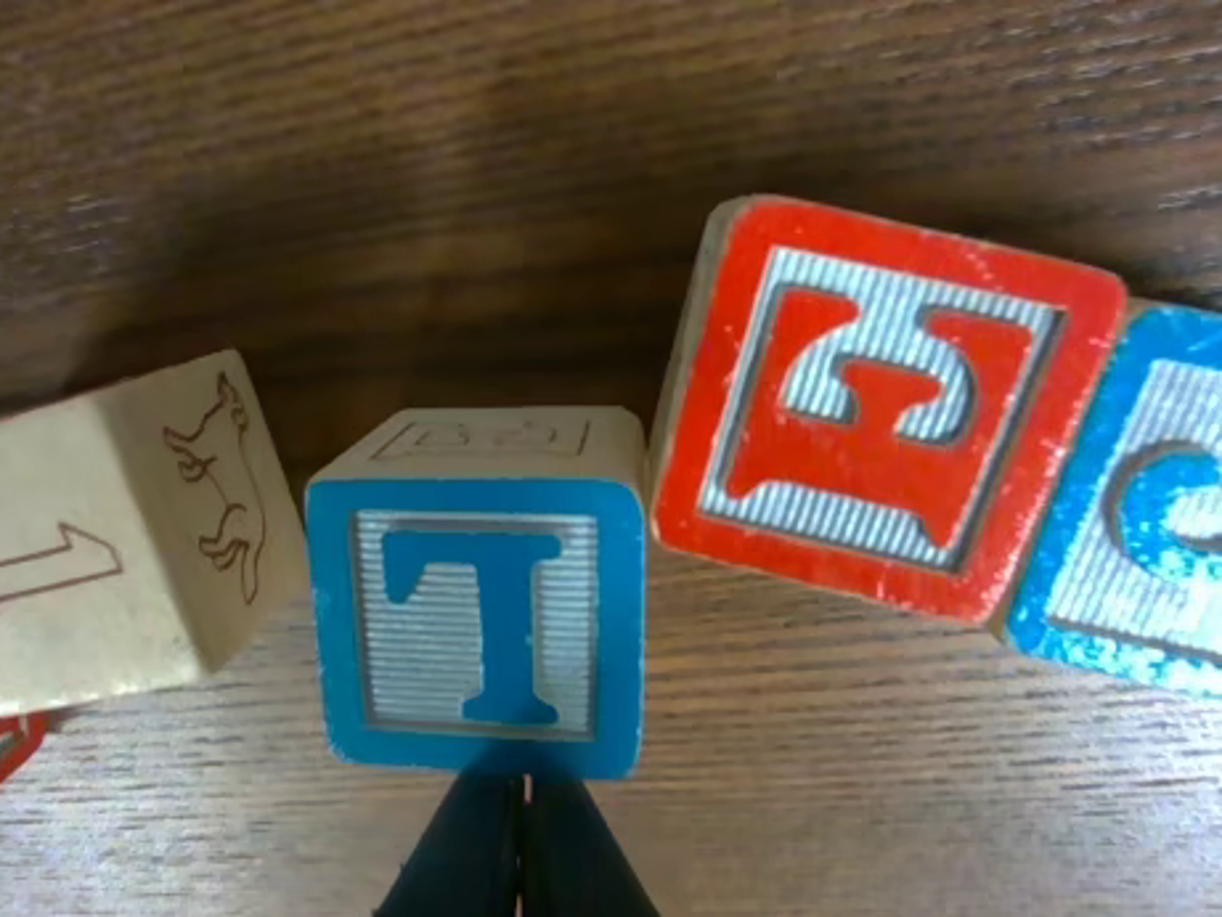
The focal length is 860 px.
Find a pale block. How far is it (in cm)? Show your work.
Location: (88, 518)
Endpoints: (54, 405), (139, 689)
Apparent span = √((139 - 54)² + (689 - 405)²) = 296 px
True span ≈ 3.0 cm
Distance from the camera = focal length × true span / apparent span = 860 × 3.0 / 296 = 8.7 cm
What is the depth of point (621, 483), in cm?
7.4
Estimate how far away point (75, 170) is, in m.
0.106
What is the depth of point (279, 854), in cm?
13.0
